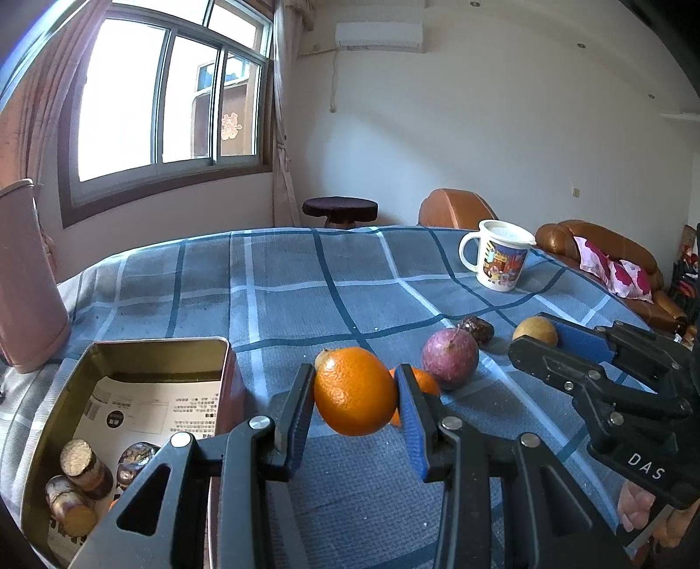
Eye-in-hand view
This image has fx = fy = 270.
### Distance of the purple-red fruit at (449, 357) from the lens (mm)? Reply in plain English.
191mm from the camera.

### Distance of the dark stool at (339, 207) from the lens (mm)? Reply in plain English.
1992mm from the camera.

### Distance of point (325, 253) from the lens (mm)? Reply in plain English.
386mm from the camera.

### Distance of the open metal tin at (162, 344) from the lens (mm)? Reply in plain English.
172mm from the camera.

### Distance of point (173, 302) from the lens (mm)? Reply in plain English.
286mm from the camera.

### Distance of point (547, 415) from the lens (mm)? Reply in plain English.
174mm from the camera.

### I want to know how far the purple-red fruit at (449, 357) is from the open metal tin at (162, 344). Measure in mm. Reply in plain English.
Somewhere around 225mm.

